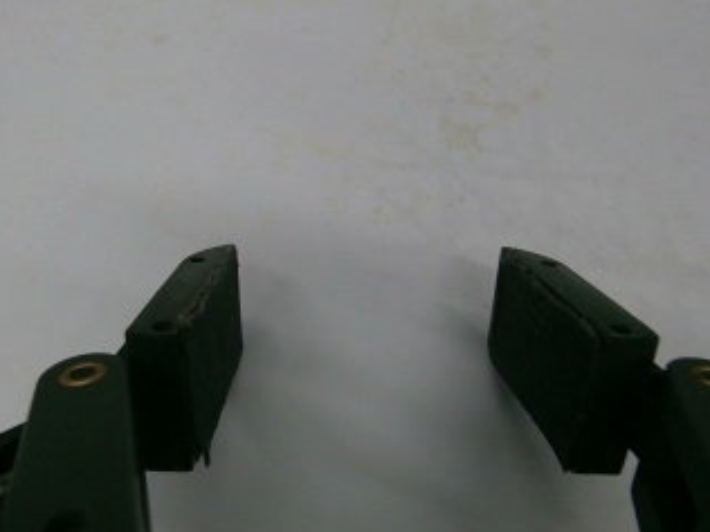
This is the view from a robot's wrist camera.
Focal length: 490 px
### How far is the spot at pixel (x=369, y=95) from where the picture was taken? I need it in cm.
about 15.3 cm

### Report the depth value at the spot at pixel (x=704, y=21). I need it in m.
about 0.182 m

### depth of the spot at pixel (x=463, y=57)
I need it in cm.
about 16.4 cm

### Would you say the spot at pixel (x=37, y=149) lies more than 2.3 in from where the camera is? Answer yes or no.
yes

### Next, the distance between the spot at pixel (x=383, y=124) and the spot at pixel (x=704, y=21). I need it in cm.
about 13.0 cm

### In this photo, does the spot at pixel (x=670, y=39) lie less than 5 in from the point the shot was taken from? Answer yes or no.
no

